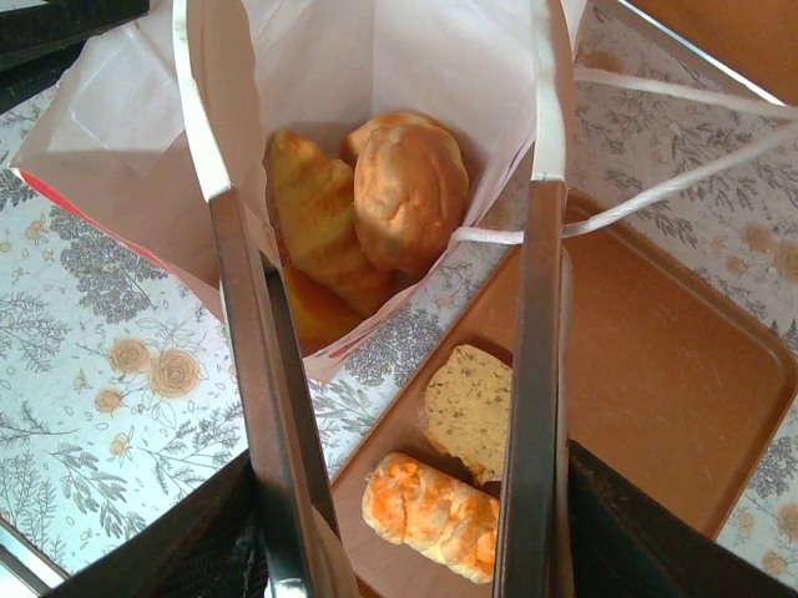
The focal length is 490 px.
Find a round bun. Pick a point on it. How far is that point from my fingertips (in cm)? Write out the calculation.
Where the fingertips would meet: pixel (411, 466), depth ≈ 9.6 cm
Round bun: pixel (409, 187), depth ≈ 27.2 cm
Forward = object depth - fingertip depth = 27.2 - 9.6 = 17.6 cm
Right of the fingertips ≈ 0.3 cm
Down from the fingertips ≈ -9.7 cm
Total distance = sqrt(forward^2 + right^2 + down^2) = sqrt(17.6^2 + 0.3^2 + (-9.7)^2) = 20.1 cm
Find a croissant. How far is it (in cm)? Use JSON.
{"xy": [313, 213], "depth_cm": 29.7}
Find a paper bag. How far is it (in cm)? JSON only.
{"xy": [374, 61], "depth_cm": 31.5}
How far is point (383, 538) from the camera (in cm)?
37.7
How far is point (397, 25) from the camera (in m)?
0.28
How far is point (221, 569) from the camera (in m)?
0.07
